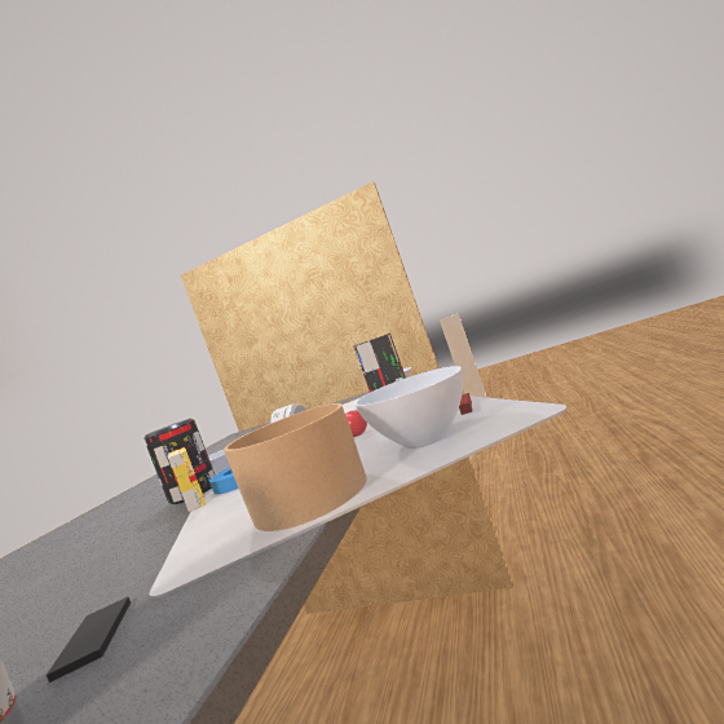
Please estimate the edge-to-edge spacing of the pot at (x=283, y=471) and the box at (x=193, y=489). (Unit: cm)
13.7
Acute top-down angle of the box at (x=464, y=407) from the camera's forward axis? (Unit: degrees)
16
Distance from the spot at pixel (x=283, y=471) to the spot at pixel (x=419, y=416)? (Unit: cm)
14.8
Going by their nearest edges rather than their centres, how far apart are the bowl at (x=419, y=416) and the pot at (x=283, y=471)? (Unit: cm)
2.2
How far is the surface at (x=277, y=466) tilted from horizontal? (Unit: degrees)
90
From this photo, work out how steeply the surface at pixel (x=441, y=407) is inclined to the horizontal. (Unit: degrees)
63
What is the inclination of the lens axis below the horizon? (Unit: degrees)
3
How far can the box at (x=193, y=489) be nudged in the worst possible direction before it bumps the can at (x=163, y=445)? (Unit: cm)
1.1
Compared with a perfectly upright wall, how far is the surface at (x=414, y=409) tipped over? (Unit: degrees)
20
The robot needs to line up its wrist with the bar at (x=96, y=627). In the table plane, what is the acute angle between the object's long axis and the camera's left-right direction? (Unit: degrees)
73
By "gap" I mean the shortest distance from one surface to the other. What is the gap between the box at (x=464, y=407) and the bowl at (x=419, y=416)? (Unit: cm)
3.2
